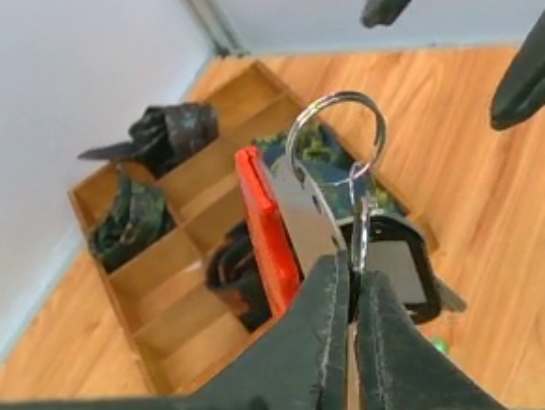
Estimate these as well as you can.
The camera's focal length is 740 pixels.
In terms of depth, which comes first from the camera: the point at x=53, y=294 or the point at x=401, y=335? the point at x=401, y=335
Is the point at x=391, y=194 nearer to the point the photo was taken from than the point at x=363, y=350? True or false? false
Tell me how far into the scene the point at x=123, y=44 sits, measured from the camera. 90.4 cm
Say the depth of the point at x=27, y=121. 81.2 cm
